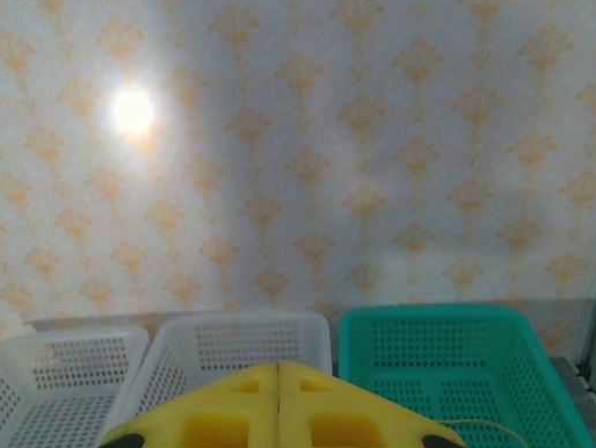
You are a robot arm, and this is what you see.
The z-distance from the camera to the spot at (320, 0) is 0.51 m.
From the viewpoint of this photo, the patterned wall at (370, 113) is 0.57 m away.
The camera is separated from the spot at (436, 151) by 0.59 m.
